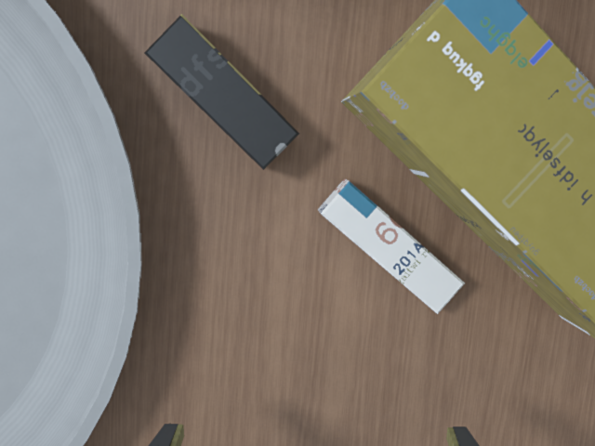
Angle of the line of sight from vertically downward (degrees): 9
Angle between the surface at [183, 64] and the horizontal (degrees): 0
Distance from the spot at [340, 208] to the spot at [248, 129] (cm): 4.1
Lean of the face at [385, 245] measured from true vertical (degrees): 90
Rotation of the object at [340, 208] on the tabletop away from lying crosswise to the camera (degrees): 41
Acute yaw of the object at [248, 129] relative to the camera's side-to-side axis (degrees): 45
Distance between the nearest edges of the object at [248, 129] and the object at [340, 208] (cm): 2.4
